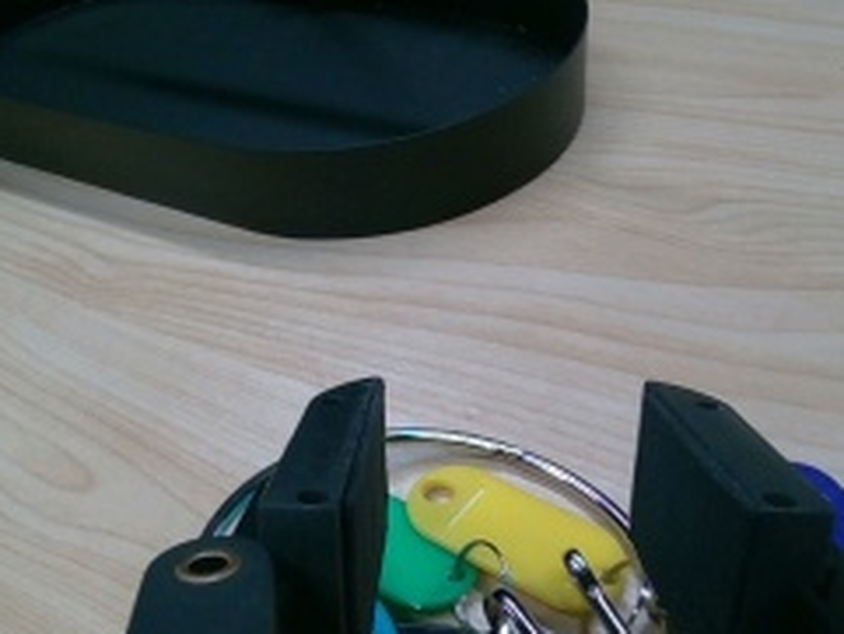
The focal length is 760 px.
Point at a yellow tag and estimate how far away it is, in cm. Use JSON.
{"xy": [471, 509], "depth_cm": 15.6}
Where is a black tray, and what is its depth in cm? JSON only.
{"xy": [288, 113], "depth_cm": 28.3}
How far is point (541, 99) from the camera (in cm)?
22.4
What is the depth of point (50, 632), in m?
0.154
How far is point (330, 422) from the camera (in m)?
0.091
